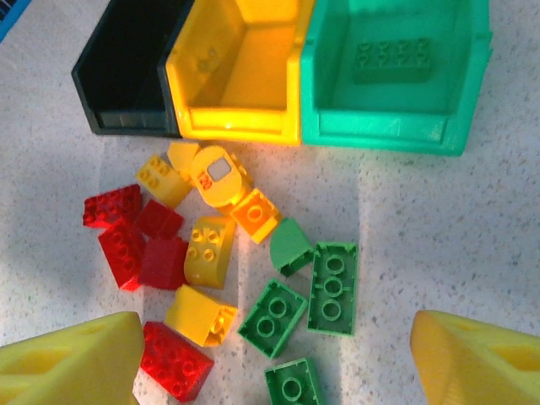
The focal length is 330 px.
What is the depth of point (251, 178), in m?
0.305
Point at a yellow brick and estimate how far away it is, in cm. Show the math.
Position in the image: (203, 318)
Opposite edges: (172, 305), (228, 331)
Span in the image = sqrt((228 - 172)**2 + (331 - 305)**2) = 62 px
Real span ~ 5.0 cm
Depth = focal length * real span / span in the image = 330 * 5.0 / 62 = 26.6 cm
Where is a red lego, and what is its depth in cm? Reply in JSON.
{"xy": [180, 369], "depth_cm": 24.3}
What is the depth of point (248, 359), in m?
0.253
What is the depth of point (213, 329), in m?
0.249
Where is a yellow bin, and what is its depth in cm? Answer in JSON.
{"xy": [233, 62], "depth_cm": 36.9}
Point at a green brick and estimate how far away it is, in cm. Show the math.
Position in the image: (274, 316)
Opposite edges: (256, 347), (291, 290)
Span in the image = sqrt((291 - 256)**2 + (347 - 290)**2) = 67 px
Real span ~ 4.8 cm
Depth = focal length * real span / span in the image = 330 * 4.8 / 67 = 23.6 cm
